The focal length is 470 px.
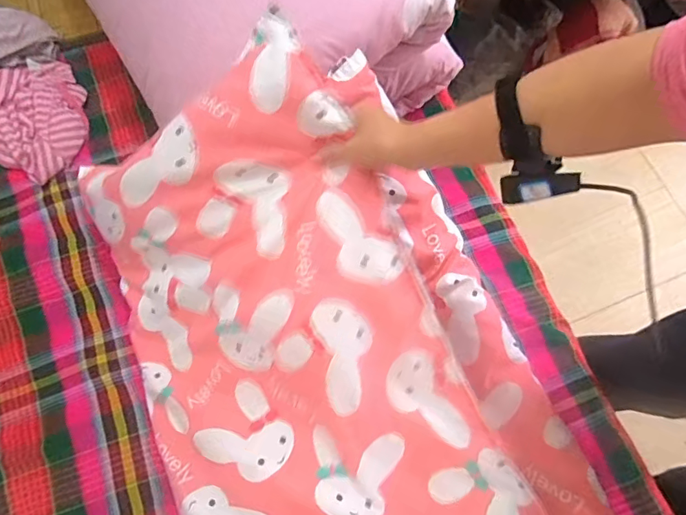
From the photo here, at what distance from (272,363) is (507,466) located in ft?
1.046

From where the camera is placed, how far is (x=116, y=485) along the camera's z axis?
2.227 ft

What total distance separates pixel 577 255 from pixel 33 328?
128.5 centimetres

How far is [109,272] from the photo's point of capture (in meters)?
0.770

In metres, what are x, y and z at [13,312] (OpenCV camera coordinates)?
(-0.538, 0.090, 0.759)

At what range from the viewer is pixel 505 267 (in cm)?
76.9

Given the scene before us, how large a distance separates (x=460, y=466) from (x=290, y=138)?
17.81 inches

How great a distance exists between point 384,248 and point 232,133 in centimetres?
22.4

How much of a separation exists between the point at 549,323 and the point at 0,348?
874 mm

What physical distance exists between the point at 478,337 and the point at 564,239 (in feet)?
2.639

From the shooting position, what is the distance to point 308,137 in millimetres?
557

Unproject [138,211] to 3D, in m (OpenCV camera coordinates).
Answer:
(-0.269, -0.061, 0.615)

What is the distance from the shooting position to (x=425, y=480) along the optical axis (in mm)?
581

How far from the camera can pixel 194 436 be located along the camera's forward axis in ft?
2.071

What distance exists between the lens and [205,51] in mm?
628

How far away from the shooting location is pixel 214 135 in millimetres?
554

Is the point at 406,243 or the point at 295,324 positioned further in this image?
the point at 406,243

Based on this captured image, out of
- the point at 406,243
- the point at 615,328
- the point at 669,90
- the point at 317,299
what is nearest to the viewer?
the point at 669,90

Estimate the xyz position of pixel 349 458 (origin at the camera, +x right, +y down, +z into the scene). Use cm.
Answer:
(0.8, 25.0, 58.5)

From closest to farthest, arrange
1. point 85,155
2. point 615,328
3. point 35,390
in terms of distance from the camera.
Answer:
1. point 35,390
2. point 85,155
3. point 615,328

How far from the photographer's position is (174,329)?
660mm

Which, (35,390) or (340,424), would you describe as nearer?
(340,424)

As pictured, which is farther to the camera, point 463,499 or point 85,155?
point 85,155
